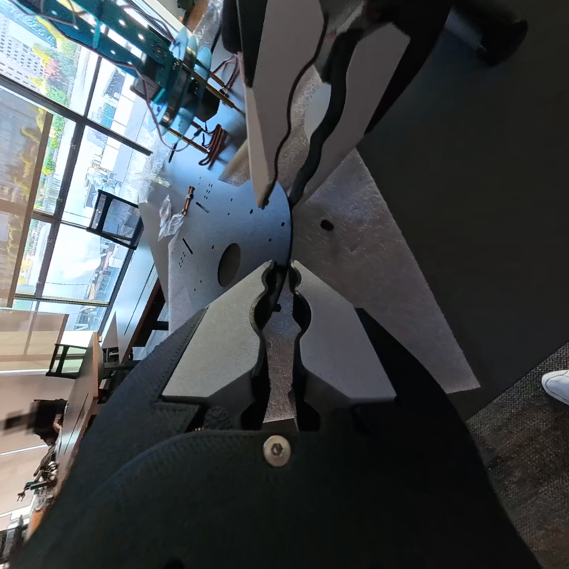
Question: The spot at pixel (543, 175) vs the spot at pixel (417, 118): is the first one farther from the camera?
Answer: no

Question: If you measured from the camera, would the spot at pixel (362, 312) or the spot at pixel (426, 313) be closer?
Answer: spot at pixel (362, 312)

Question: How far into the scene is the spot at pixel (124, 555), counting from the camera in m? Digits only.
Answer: 0.038

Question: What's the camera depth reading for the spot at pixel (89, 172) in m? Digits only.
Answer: 2.840

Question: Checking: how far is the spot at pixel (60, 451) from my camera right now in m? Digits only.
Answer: 2.578

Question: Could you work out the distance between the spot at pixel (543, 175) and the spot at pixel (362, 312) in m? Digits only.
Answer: 0.097

